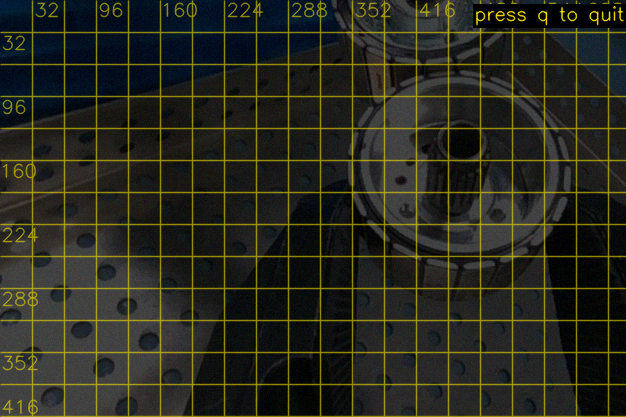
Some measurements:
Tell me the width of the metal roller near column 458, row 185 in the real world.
roughly 0.034 m
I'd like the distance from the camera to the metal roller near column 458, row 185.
roughly 0.085 m
